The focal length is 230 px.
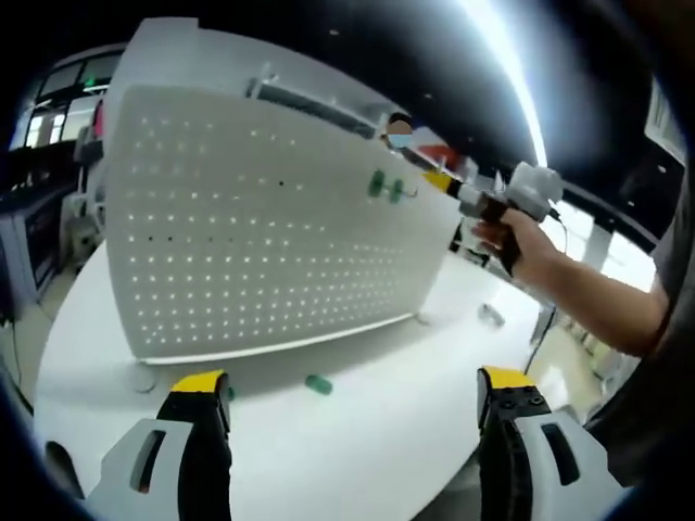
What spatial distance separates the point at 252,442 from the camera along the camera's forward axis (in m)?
0.208

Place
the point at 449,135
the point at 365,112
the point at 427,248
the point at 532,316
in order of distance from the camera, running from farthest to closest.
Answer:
the point at 449,135
the point at 365,112
the point at 532,316
the point at 427,248

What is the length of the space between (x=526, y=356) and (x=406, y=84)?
3316 mm

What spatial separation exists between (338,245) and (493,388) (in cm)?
30.9

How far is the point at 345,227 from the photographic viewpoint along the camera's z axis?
355 millimetres

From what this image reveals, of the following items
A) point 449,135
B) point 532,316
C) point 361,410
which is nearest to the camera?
point 361,410

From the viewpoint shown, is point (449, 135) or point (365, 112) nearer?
point (365, 112)

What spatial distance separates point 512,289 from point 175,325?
1.919m

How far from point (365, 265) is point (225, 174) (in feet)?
0.940

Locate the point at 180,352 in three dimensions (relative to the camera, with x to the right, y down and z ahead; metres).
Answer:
(-0.261, 0.133, 0.264)

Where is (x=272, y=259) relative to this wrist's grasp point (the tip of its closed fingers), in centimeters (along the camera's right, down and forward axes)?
(-10.5, -5.8, 17.8)

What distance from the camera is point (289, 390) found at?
0.312 metres

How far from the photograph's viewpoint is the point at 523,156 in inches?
120.27

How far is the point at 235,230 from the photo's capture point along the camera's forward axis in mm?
252

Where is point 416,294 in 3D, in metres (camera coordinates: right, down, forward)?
(0.180, 0.080, 0.614)

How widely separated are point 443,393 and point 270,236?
423mm

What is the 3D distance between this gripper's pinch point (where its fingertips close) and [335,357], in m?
0.316

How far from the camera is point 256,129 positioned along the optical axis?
0.209 m

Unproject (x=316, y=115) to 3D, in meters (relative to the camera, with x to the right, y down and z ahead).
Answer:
(-0.432, -1.881, 2.433)

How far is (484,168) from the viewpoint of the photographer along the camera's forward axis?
168.11 inches

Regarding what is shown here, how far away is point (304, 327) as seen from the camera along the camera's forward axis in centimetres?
40.4

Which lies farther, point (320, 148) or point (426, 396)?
point (426, 396)

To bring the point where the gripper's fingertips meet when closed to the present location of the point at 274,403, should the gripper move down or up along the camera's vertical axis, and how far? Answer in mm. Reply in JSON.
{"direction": "down", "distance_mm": 149}

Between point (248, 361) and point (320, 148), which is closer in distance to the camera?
point (320, 148)

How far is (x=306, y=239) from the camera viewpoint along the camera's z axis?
322 mm

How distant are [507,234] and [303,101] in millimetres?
2481

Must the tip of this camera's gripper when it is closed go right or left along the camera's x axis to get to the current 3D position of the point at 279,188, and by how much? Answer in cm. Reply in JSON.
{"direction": "left", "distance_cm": 8.5}
